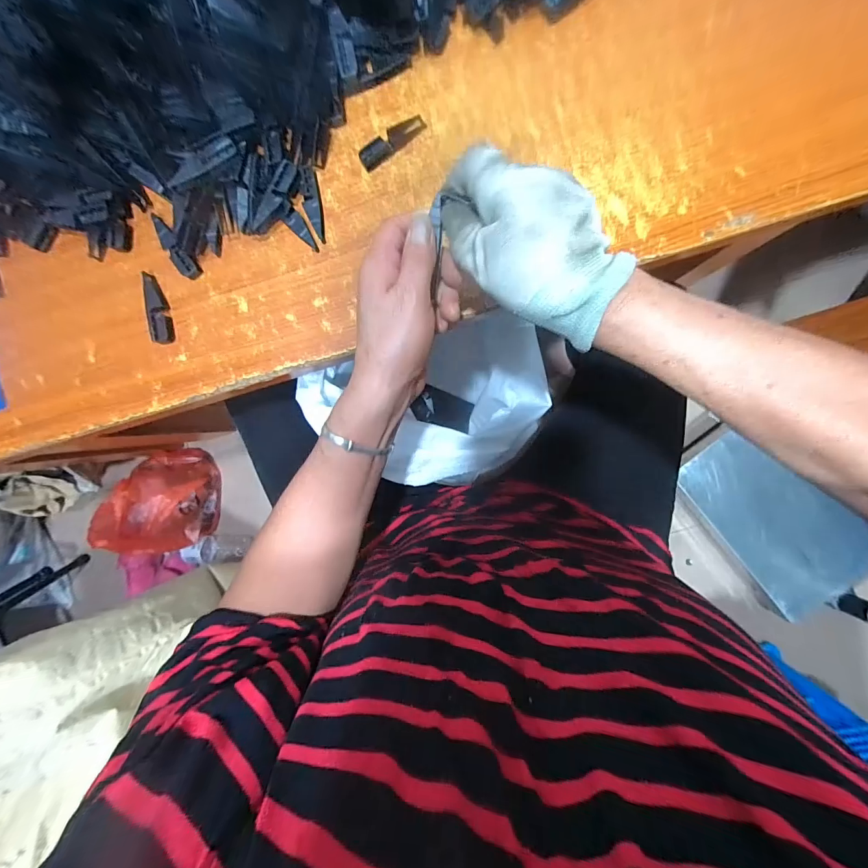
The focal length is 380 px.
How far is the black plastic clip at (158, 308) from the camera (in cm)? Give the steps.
Edges: (149, 273), (164, 345)
True span ≈ 6.8 cm
Apparent span = √((164 − 149)² + (345 − 273)²) = 74 px
Distance = focal length × true span ÷ apparent span = 380 × 6.8 ÷ 74 = 34.9 cm
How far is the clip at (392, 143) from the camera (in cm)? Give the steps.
Edges: (360, 164), (422, 119)
True span ≈ 6.9 cm
Apparent span = √((422 − 360)² + (164 − 119)²) = 77 px
Distance = focal length × true span ÷ apparent span = 380 × 6.9 ÷ 77 = 34.1 cm
